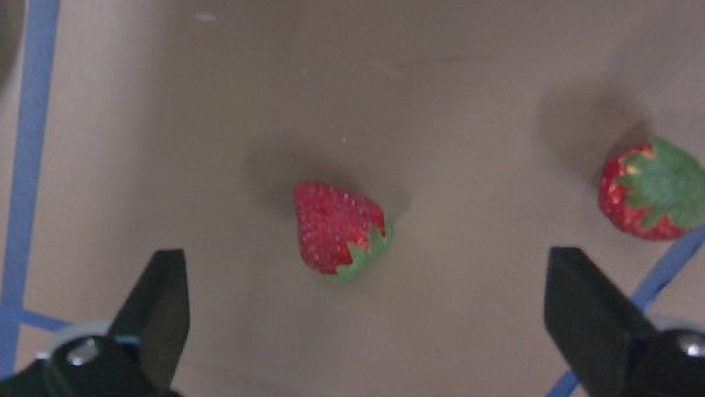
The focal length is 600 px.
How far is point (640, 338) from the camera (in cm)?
10.6
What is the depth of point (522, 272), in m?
0.23
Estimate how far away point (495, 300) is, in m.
0.23
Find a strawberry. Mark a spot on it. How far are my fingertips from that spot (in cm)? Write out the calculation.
Where the fingertips would meet: at (363, 265), depth: about 15.9 cm
Strawberry: at (657, 188), depth: about 17.9 cm
Forward = object depth - fingertip depth = 17.9 - 15.9 = 2.0 cm
Right of the fingertips: about 8.9 cm
Down from the fingertips: about -1.8 cm
Straight-line distance = sqrt(forward^2 + right^2 + down^2) = sqrt(2.0^2 + 8.9^2 + (-1.8)^2) = 9.3 cm
